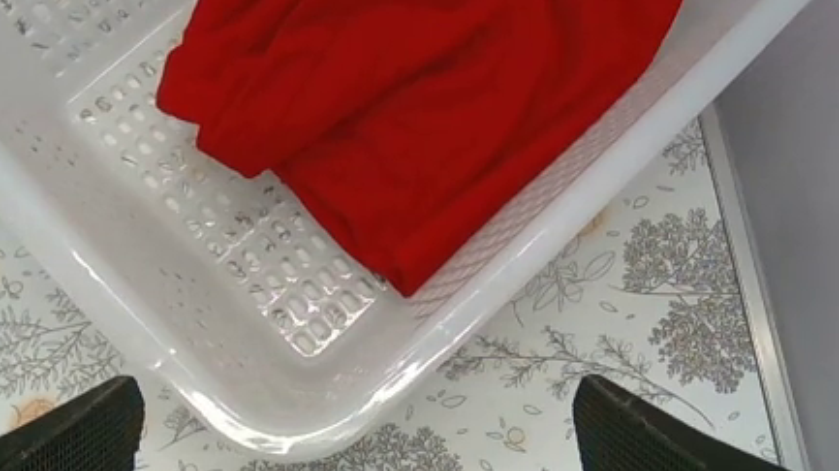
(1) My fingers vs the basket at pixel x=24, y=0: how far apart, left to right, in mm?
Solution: left: 151 millimeters
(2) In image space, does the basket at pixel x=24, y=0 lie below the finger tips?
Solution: no
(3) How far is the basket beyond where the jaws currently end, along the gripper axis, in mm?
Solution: 235 millimeters
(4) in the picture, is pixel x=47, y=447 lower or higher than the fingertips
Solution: lower
